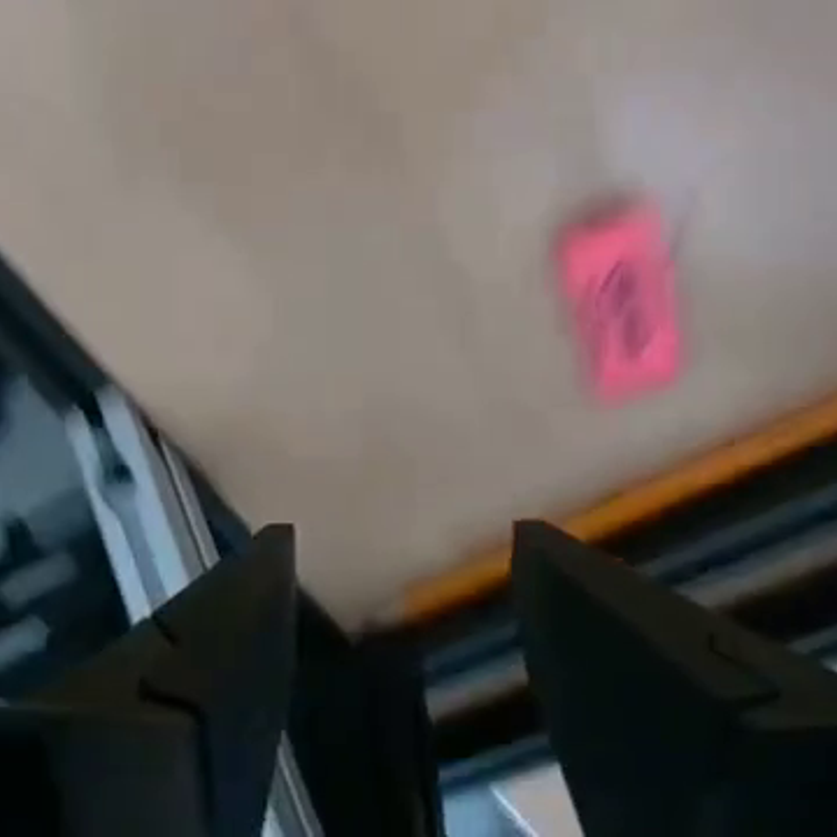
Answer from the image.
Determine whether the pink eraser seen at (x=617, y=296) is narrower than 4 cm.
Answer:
Yes
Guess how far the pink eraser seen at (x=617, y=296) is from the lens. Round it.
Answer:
It's about 18 cm away.
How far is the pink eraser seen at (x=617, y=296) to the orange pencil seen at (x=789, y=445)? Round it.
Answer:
That's roughly 7 cm.
